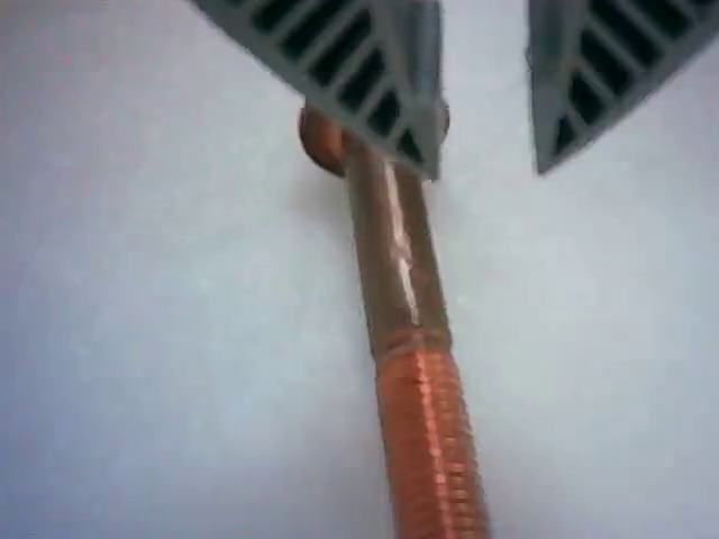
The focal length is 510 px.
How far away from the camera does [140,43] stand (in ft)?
0.584

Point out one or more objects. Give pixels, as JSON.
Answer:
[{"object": "bolt", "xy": [399, 292]}]

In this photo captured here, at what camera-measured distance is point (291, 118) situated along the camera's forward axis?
0.176 meters

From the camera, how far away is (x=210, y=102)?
0.583 feet
